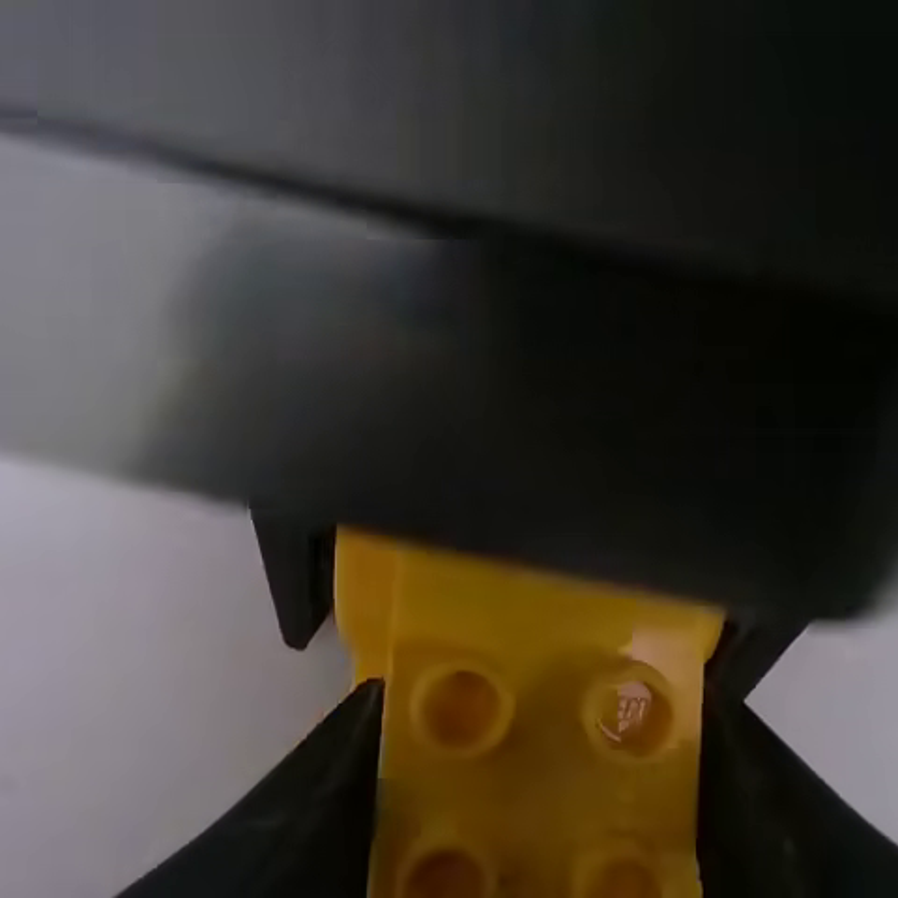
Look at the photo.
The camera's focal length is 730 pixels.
**Question:** Can you tell how far the yellow studded block at pixel (545, 655) is from the camera? [m] Roughly is fine.
**Answer:** 0.08

